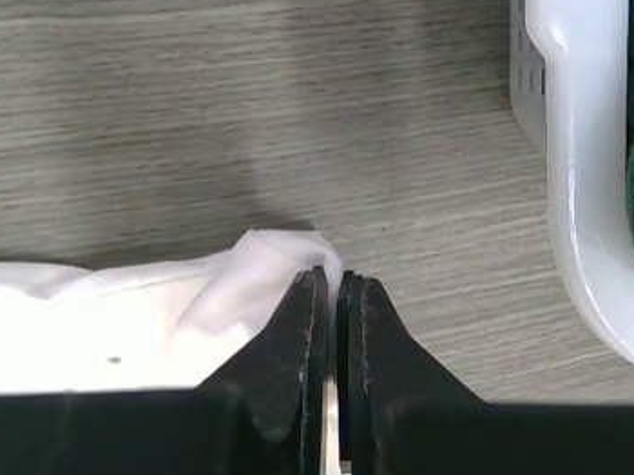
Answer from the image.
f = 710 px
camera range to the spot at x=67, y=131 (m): 0.196
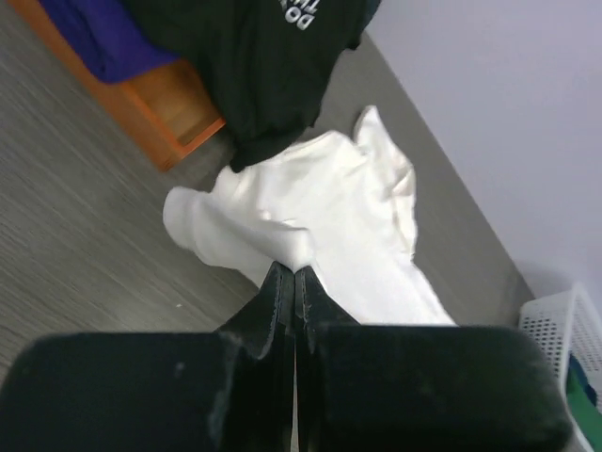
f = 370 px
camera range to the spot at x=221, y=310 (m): 0.346
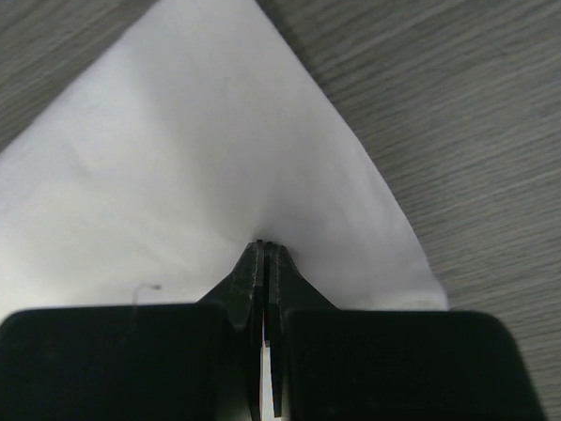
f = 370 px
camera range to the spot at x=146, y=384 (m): 0.030
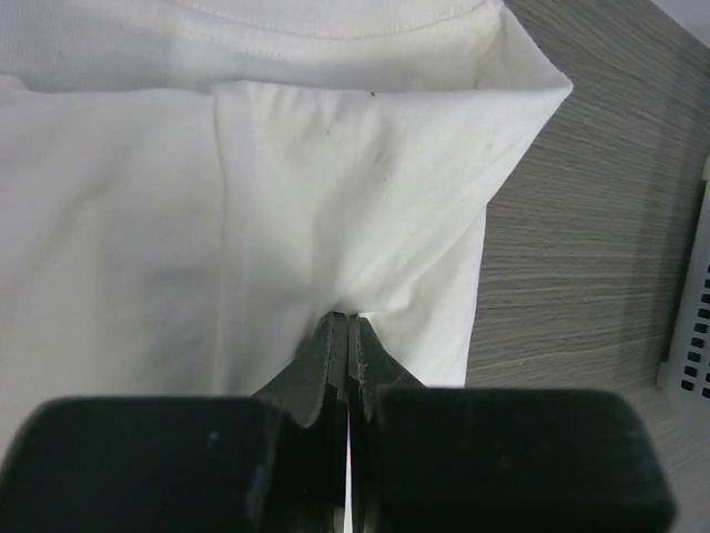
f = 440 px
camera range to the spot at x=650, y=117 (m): 0.246
